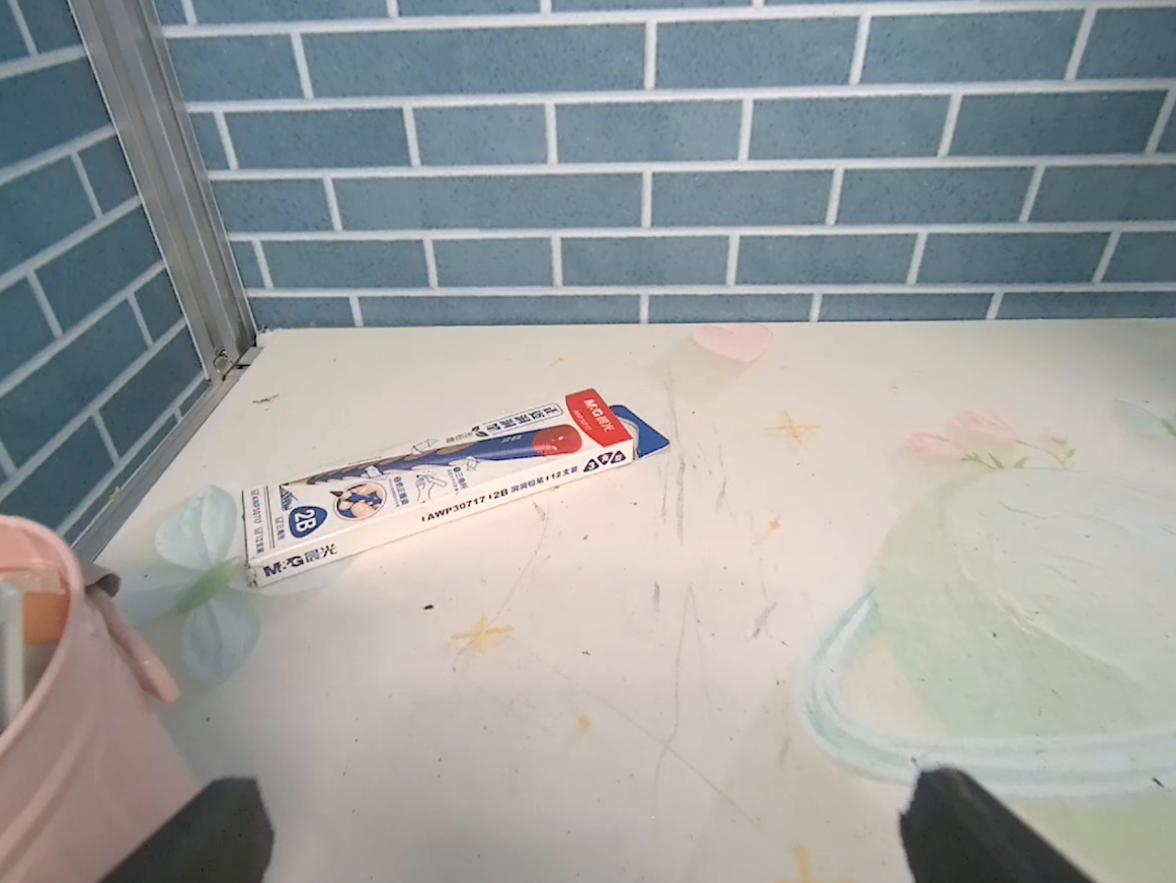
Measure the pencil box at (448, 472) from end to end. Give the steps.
Actual size ≈ 19.5 cm
Edge pixels: (246, 540), (631, 412)
Apparent size = √((631 - 246)² + (540 - 412)²) = 406 px
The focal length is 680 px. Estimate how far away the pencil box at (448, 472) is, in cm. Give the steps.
Distance from the camera = focal length · actual size / apparent size = 680 · 19.5 / 406 = 32.7 cm
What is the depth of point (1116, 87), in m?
0.395
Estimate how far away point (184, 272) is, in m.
0.447
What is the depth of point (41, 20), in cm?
36.1
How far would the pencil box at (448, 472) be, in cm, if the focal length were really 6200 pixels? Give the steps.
Distance from the camera = focal length · actual size / apparent size = 6200 · 19.5 / 406 = 297.8 cm
